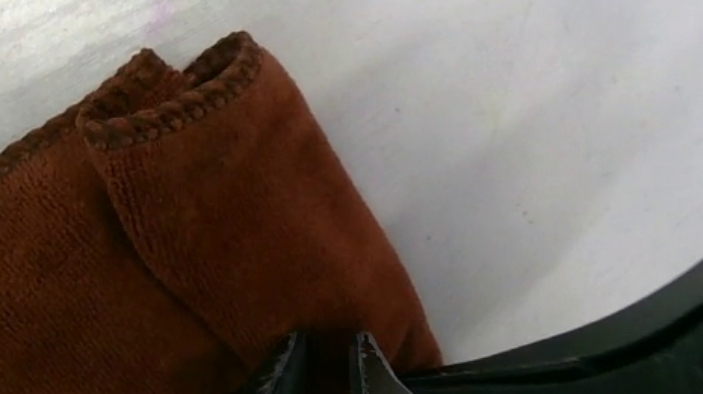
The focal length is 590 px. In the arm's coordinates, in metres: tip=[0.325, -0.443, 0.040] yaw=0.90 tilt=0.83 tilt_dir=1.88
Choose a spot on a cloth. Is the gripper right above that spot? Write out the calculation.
Cloth: at (171, 252)
Where the gripper would land: (327, 337)
Offset right in the image ≈ -0.036 m
Offset up in the image ≈ 0.025 m
Image right, in the arm's axes = (cos(yaw), sin(yaw)) = (cos(0.90), sin(0.90)) = (0.622, 0.783)
Image up, in the arm's axes = (-sin(yaw), cos(yaw)) = (-0.783, 0.622)
Move = offset right × image right + offset up × image up = -0.036 × (0.622, 0.783) + 0.025 × (-0.783, 0.622) = (-0.042, -0.013) m
New position = tip + move = (0.325, -0.443) + (-0.042, -0.013) = (0.283, -0.456) m
Distance to move = √((-0.042)² + (-0.013)²) = 0.044 m
Lined up (within 0.02 m)? 0.044 ≥ 0.02, so no
